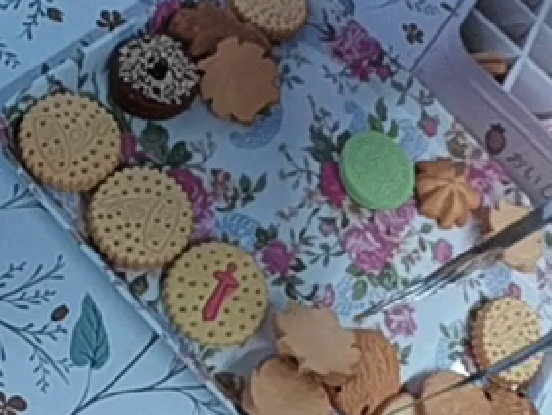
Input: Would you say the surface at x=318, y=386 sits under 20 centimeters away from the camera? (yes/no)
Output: No.
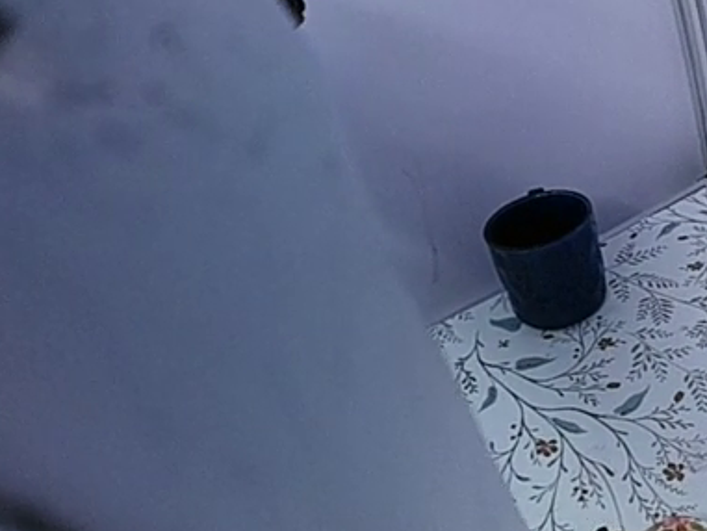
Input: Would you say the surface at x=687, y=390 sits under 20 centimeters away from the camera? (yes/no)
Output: No.
